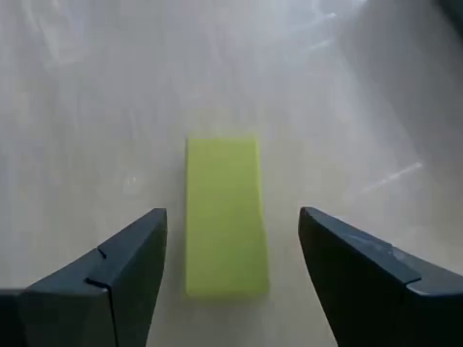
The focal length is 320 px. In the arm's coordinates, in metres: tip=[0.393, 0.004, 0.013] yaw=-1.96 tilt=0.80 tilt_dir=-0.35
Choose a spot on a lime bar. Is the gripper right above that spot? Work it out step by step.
Lime bar: pixel (225, 214)
Where the gripper would land: (240, 233)
Offset right in the image ≈ -0.006 m
Offset up in the image ≈ 0.007 m
Image right, in the arm's axes = (cos(yaw), sin(yaw)) = (cos(-1.96), sin(-1.96)) = (-0.379, -0.925)
Image up, in the arm's axes = (-sin(yaw), cos(yaw)) = (0.925, -0.379)
Move = offset right · image right + offset up · image up = -0.006 · (-0.379, -0.925) + 0.007 · (0.925, -0.379) = (0.009, 0.003) m
Target = tip + move = (0.393, 0.004) + (0.009, 0.003) = (0.402, 0.007) m
Distance to move = √(0.009² + 0.003²) = 0.009 m
Lined up (within 0.02 m)? 0.009 < 0.02, so yes
